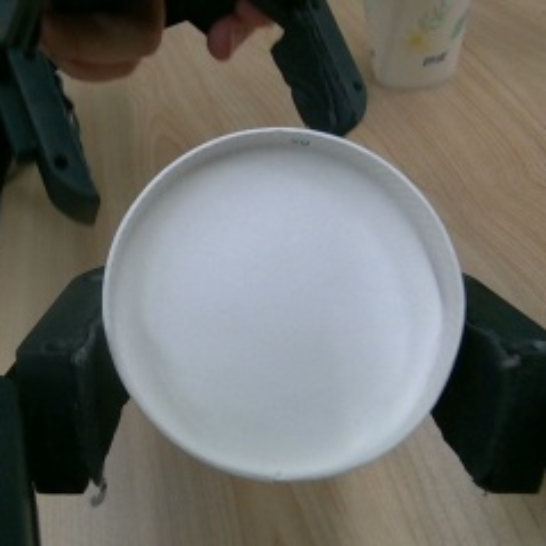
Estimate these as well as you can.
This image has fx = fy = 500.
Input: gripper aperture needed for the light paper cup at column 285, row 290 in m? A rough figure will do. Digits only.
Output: 0.05
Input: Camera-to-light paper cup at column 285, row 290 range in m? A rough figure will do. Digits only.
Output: 0.08
